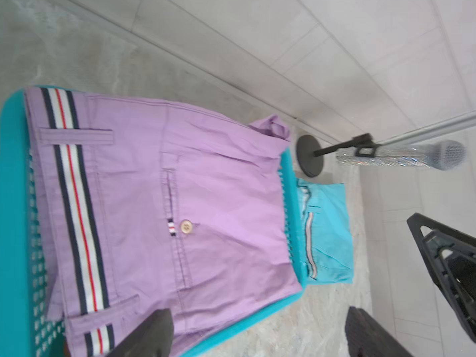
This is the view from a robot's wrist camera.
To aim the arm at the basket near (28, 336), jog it 174 millimetres to the left and 81 millimetres down.
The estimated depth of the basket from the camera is 164 millimetres.
